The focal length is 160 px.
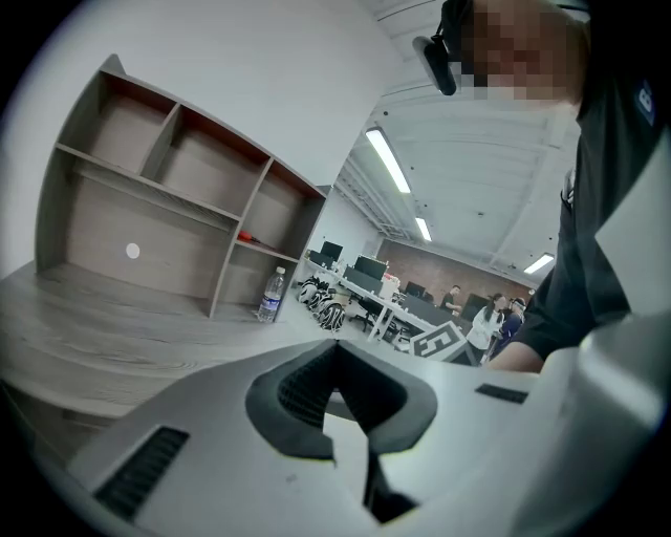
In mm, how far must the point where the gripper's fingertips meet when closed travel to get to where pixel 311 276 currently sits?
3936

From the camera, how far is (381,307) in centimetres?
284.8

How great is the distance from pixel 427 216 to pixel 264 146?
411.9 cm

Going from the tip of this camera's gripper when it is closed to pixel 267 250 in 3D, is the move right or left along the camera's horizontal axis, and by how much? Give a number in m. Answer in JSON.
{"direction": "left", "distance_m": 0.237}

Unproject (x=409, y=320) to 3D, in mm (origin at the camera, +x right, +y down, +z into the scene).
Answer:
(1054, 753, 2084)

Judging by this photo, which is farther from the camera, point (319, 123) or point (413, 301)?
point (413, 301)

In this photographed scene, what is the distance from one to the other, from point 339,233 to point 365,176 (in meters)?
1.685

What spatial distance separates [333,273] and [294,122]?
283.3 cm

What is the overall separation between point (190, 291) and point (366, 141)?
274.3 centimetres

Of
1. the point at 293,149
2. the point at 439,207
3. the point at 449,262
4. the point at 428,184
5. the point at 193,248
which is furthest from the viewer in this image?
the point at 449,262

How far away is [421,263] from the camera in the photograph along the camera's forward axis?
14.837 feet

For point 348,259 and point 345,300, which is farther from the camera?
point 348,259

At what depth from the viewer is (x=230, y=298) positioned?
590 millimetres

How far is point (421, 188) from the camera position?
2658 millimetres

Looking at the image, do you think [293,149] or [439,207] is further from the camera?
[439,207]

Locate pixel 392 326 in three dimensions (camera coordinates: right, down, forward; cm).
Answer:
(129.3, 133.7, 335.7)

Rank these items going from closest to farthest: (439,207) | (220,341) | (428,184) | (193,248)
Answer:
(220,341) < (193,248) < (428,184) < (439,207)

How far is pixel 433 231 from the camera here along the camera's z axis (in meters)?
4.134

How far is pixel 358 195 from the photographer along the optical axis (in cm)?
410.2

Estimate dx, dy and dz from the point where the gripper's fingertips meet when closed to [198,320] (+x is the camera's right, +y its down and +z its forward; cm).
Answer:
(-44.2, 11.4, 28.8)

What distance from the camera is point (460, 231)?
3.323 metres

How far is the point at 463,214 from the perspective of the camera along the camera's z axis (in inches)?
105.43

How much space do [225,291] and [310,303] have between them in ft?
7.707

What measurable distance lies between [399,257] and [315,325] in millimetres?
3784

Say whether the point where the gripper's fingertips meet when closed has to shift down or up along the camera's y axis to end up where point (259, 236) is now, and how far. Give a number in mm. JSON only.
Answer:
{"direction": "up", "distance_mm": 179}

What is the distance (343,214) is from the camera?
13.811 feet

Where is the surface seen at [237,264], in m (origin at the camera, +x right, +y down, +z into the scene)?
(-0.389, -0.012, 0.570)
